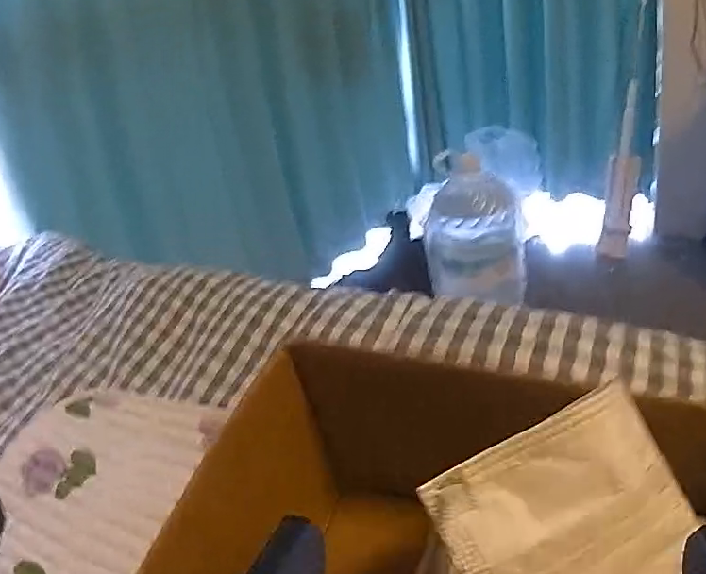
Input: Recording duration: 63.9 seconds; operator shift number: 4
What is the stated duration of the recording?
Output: 63.9 seconds
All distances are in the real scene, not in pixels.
Input: how far apart point (324, 243) and point (650, 531)
Round it.
Output: 169 cm.
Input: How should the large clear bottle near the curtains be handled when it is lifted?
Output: It should be gripped securely and kept upright, as it may be heavy.
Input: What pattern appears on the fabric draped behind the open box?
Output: The fabric has a checked pattern of dark and light squares.
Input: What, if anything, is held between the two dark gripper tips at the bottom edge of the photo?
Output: Nothing clearly visible
